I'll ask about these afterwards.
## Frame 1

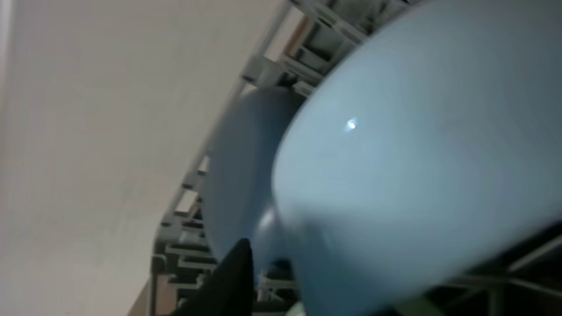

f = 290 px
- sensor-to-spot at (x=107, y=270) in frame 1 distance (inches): 29.4
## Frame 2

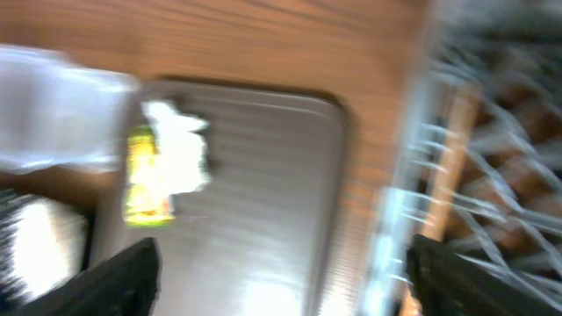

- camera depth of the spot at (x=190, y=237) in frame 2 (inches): 14.2
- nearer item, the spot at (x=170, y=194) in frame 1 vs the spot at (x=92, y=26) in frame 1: spot at (x=92, y=26) in frame 1
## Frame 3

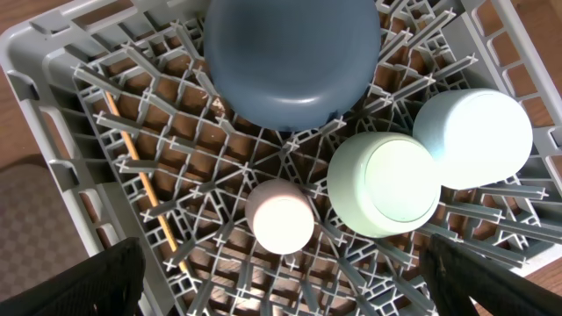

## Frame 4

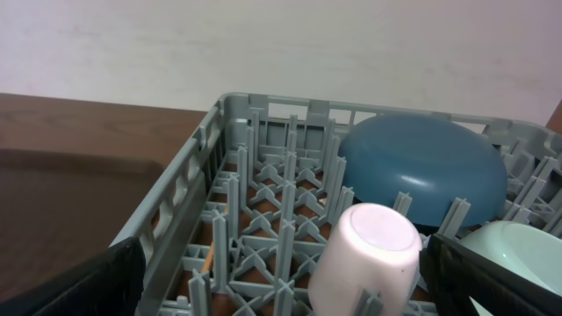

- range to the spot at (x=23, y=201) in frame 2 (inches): 17.7
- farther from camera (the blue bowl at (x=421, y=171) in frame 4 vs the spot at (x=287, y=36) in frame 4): spot at (x=287, y=36) in frame 4
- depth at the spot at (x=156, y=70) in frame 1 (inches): 18.0
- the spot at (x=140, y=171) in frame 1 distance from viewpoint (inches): 22.5
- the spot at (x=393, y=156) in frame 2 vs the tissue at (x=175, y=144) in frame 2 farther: tissue at (x=175, y=144) in frame 2
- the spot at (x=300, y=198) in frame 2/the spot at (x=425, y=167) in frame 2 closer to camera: spot at (x=425, y=167) in frame 2
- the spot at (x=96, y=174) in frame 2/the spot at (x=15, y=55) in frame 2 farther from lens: spot at (x=15, y=55) in frame 2
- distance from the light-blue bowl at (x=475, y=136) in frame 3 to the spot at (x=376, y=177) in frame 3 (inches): 4.7
